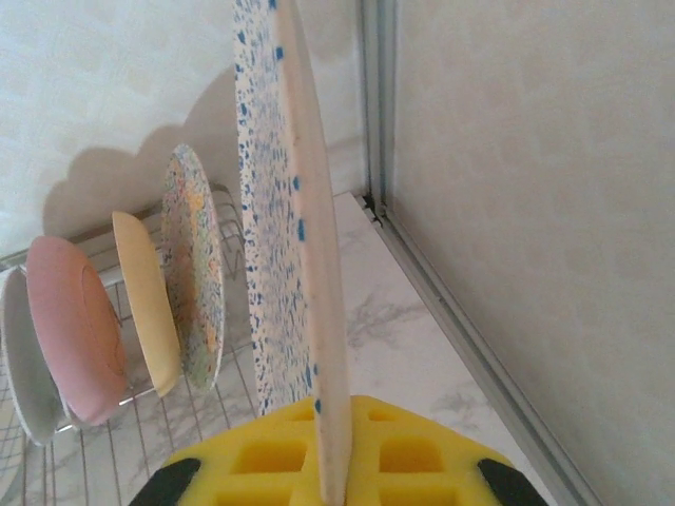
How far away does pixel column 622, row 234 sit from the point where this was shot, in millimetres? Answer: 279 mm
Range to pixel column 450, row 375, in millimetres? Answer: 475 mm
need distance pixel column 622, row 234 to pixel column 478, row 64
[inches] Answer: 7.1 in
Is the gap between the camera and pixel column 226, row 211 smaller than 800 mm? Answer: Yes
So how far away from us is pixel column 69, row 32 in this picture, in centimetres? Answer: 35.3 cm
